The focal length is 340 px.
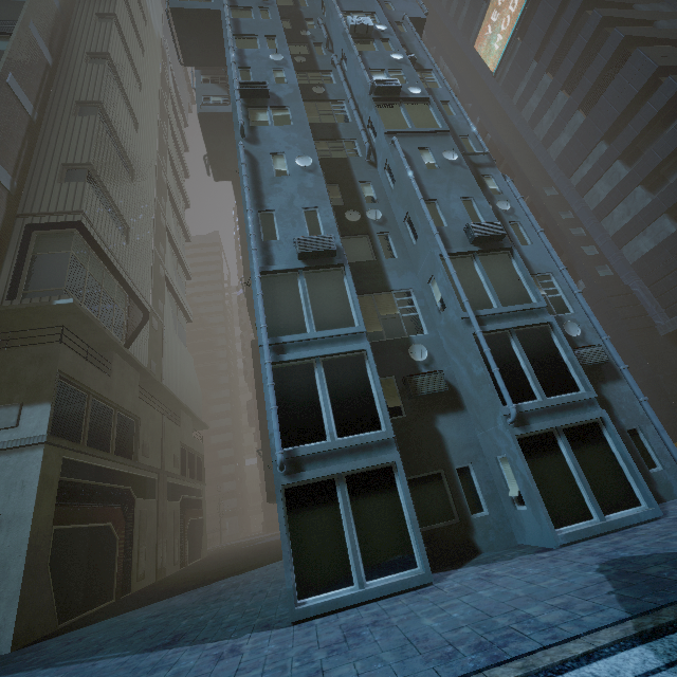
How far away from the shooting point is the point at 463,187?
13.1 metres

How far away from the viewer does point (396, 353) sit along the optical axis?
36.8 ft

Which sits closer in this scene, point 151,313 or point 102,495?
point 102,495

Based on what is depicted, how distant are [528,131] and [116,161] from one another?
1402 inches

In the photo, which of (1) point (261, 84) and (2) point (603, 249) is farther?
(2) point (603, 249)

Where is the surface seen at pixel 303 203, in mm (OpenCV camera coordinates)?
(-1236, -4703, 11805)

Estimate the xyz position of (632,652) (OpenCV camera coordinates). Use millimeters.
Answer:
(3064, 3274, 3533)

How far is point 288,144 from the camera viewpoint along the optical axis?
13.2 metres

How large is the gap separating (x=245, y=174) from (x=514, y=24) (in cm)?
3819

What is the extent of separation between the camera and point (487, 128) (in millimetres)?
34625

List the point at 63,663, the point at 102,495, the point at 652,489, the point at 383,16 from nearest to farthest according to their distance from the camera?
the point at 63,663 → the point at 652,489 → the point at 102,495 → the point at 383,16

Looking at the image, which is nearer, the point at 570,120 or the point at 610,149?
the point at 610,149

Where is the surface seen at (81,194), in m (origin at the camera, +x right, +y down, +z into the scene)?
(-13.72, -7.72, 18.11)

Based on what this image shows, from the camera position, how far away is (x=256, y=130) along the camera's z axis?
13.4 meters

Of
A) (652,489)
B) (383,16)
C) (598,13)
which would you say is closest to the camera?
(652,489)

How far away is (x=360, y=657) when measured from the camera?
4605 mm

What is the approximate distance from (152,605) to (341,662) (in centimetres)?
1146

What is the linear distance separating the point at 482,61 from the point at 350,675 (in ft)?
168

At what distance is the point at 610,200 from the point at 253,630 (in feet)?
113

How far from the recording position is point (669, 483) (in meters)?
10.2

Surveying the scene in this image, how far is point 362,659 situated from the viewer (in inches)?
178

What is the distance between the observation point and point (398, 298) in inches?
486

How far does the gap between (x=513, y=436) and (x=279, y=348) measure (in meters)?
6.50
